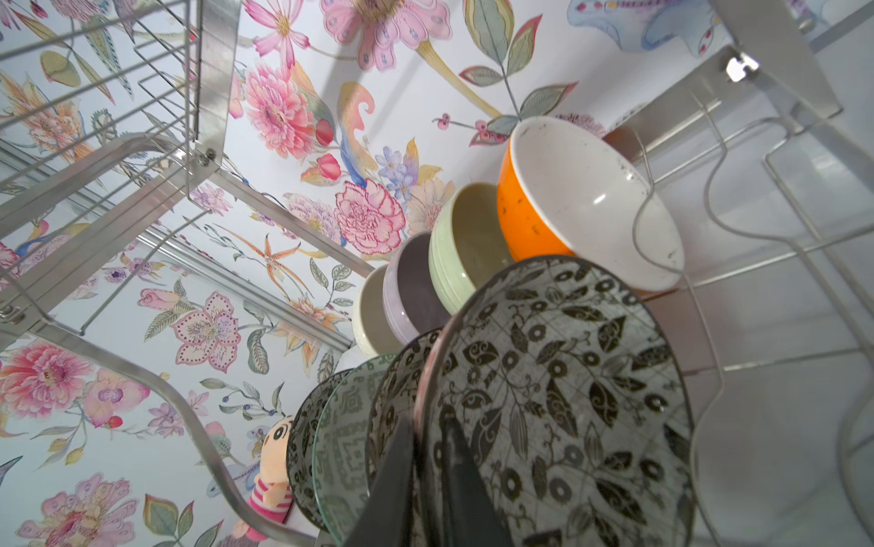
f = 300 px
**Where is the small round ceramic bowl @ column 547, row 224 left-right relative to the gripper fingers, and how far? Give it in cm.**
The lateral offset of the small round ceramic bowl @ column 547, row 224 from the gripper fingertips is 5.8cm right.

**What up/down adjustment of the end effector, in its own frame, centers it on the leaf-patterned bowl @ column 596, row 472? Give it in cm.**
For the arm to point straight at the leaf-patterned bowl @ column 596, row 472, its up/down shift in the tool frame is 5.3cm down.

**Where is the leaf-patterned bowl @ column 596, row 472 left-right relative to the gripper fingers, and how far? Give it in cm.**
The lateral offset of the leaf-patterned bowl @ column 596, row 472 from the gripper fingertips is 7.7cm right.

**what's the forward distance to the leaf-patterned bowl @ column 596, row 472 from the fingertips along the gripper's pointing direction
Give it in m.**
Along the tool axis, the leaf-patterned bowl @ column 596, row 472 sits beyond the tool tip by 0.019m.

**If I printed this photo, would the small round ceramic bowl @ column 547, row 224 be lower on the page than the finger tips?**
No.

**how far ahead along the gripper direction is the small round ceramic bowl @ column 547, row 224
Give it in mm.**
Counting only the direction the gripper points, the small round ceramic bowl @ column 547, row 224 is ahead of the jaw tips by 71mm.

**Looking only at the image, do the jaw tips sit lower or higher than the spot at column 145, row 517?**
The jaw tips are higher in the image.

